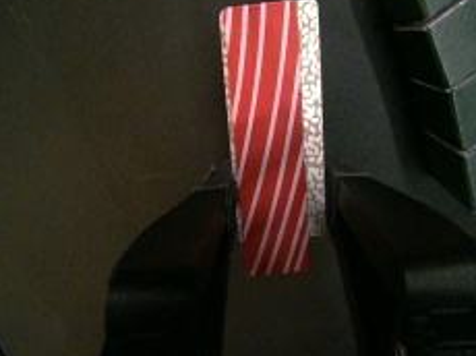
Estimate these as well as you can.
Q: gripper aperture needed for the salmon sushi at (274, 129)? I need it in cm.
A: 3.3 cm wide.
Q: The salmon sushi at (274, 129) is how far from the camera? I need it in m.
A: Approximately 0.116 m.
